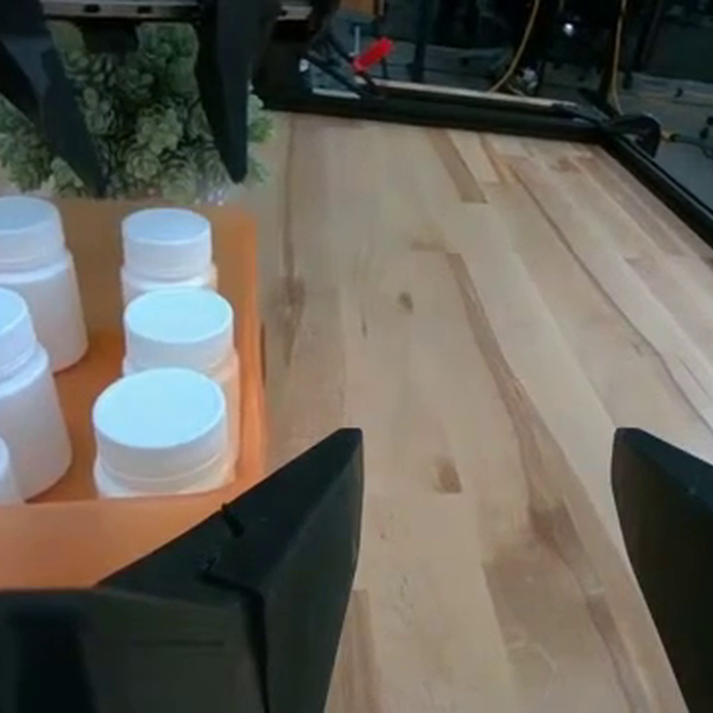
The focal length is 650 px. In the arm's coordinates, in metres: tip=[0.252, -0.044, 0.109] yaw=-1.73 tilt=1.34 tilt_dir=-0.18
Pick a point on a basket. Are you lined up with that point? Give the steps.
Basket: pixel (50, 527)
Where the gripper would land if lowered straight down: below the picture
Offset right in the picture ≈ -0.102 m
Offset up in the picture ≈ 0.028 m
Picture right, in the arm's axes = (cos(yaw), sin(yaw)) = (cos(-1.73), sin(-1.73)) = (-0.159, -0.987)
Picture up, in the arm's axes = (-sin(yaw), cos(yaw)) = (0.987, -0.159)
Move = offset right * picture right + offset up * picture up = -0.102 * (-0.159, -0.987) + 0.028 * (0.987, -0.159) = (0.044, 0.096) m
New position = tip + move = (0.252, -0.044) + (0.044, 0.096) = (0.296, 0.052) m
Distance to move = sqrt(0.044^2 + 0.096^2) = 0.106 m
Lined up (within 0.02 m)? 0.106 >= 0.02, so no
